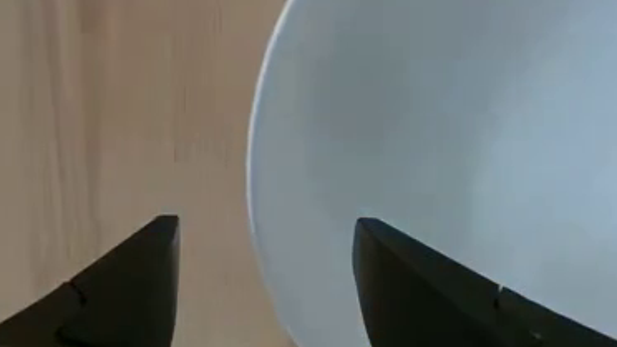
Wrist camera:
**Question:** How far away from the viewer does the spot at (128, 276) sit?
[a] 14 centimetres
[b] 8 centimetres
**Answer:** b

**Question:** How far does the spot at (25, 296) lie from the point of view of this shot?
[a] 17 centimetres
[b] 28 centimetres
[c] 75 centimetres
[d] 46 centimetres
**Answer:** a

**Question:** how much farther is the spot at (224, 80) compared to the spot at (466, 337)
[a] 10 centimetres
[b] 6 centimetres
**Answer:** a

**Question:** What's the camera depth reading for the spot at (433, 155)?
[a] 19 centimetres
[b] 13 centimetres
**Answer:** a

